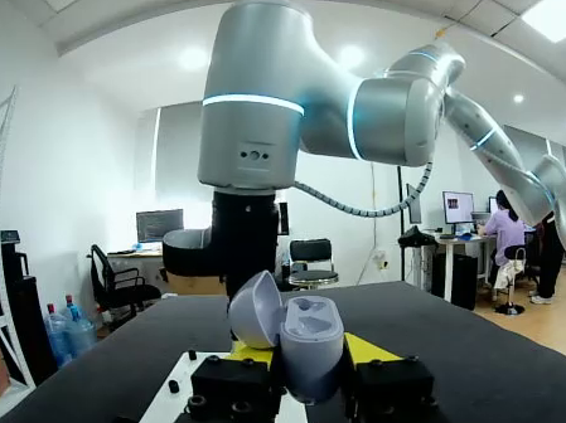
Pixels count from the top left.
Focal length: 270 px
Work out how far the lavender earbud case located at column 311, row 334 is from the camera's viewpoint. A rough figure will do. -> approx. 0.1 m
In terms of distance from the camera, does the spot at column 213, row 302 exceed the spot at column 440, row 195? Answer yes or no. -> no
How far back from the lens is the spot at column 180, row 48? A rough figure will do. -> approx. 1.9 m
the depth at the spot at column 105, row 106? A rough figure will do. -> approx. 2.2 m
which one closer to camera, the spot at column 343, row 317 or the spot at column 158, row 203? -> the spot at column 343, row 317
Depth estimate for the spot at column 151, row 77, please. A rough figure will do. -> approx. 2.2 m
